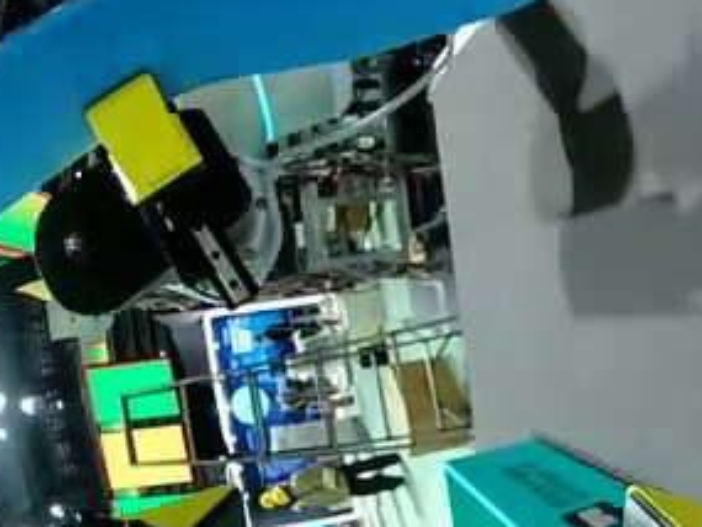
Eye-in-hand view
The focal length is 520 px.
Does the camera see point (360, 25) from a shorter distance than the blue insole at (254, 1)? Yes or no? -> no
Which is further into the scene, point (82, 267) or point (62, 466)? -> point (62, 466)
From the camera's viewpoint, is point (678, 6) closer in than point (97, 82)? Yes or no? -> no
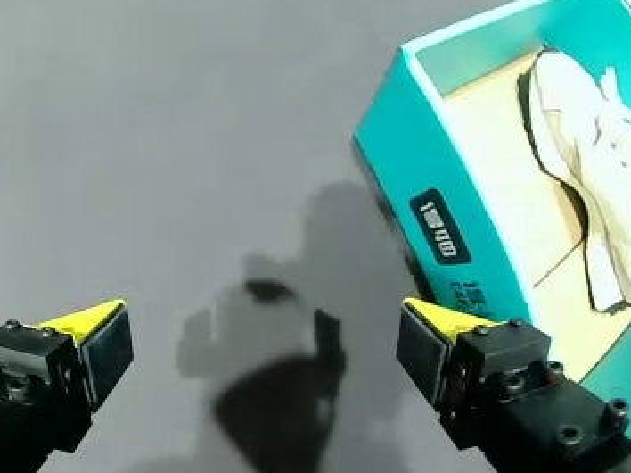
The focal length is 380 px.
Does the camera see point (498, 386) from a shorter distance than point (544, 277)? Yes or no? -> yes
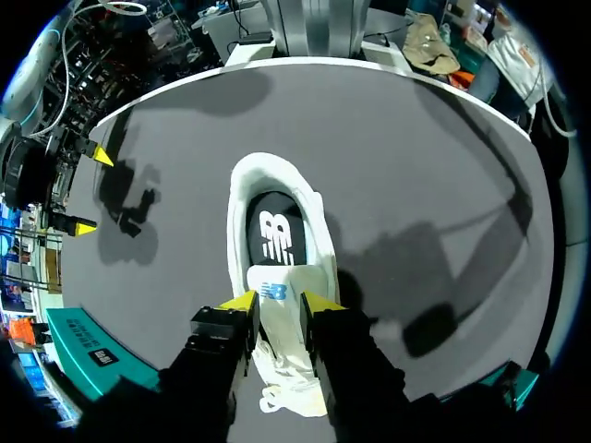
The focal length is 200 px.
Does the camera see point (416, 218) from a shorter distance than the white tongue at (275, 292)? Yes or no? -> no
